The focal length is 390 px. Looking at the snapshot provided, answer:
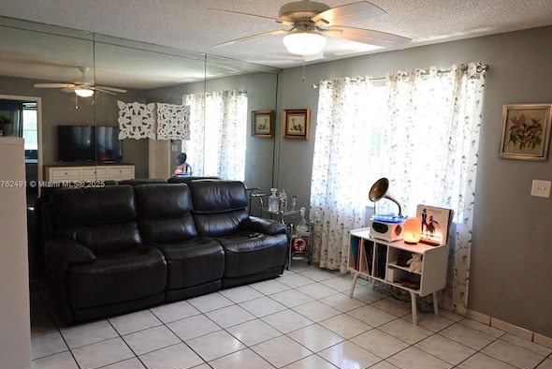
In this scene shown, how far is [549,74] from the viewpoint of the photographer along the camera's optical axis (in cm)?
286

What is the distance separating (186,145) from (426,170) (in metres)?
2.61

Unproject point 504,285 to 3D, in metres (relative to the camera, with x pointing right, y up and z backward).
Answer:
(1.87, -0.82, -3.14)

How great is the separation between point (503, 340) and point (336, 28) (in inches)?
105

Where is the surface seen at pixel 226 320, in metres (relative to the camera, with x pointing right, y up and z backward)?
(-0.40, -1.10, -3.17)

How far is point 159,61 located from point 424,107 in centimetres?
273

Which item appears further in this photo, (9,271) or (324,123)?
(324,123)

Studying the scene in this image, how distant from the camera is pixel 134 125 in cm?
406

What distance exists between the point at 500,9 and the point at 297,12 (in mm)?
1440

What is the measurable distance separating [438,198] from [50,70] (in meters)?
3.66

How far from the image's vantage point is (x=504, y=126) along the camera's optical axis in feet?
10.2

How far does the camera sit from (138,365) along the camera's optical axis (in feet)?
8.19

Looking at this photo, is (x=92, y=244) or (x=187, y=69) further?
(x=187, y=69)

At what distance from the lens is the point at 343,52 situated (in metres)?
4.07

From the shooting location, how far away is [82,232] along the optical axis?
343 centimetres

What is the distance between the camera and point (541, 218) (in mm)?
2927

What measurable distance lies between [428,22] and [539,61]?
2.95ft

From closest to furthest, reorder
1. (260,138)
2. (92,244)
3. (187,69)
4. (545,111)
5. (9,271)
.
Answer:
(9,271) → (545,111) → (92,244) → (187,69) → (260,138)

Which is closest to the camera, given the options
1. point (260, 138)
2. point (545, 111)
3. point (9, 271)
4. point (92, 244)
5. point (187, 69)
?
point (9, 271)

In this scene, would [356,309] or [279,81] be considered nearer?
[356,309]

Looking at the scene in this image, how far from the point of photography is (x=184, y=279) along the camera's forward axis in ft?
11.3

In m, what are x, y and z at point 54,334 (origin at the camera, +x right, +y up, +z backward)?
(-1.59, -1.08, -2.83)

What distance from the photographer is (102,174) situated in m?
3.89
